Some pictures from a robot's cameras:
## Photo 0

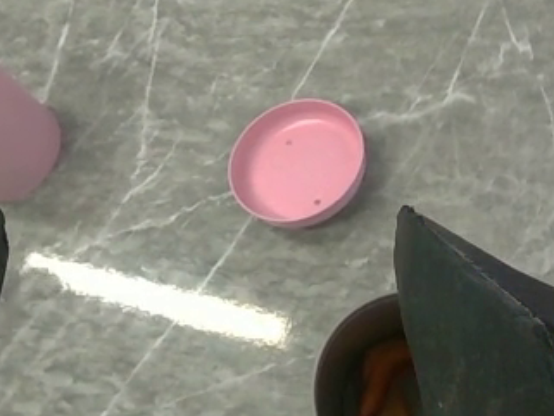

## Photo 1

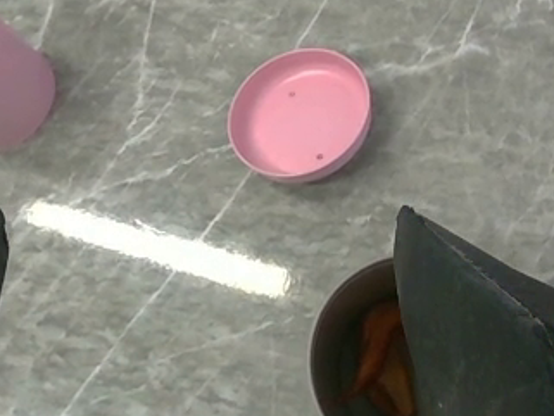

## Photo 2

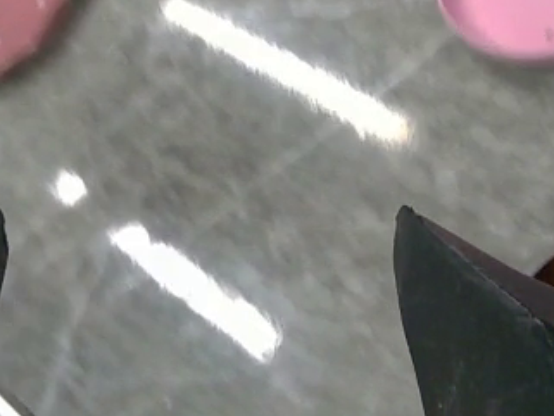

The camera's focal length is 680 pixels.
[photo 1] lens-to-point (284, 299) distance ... 50.9 cm
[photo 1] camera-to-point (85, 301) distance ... 53.9 cm
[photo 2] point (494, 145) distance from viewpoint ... 41.1 cm
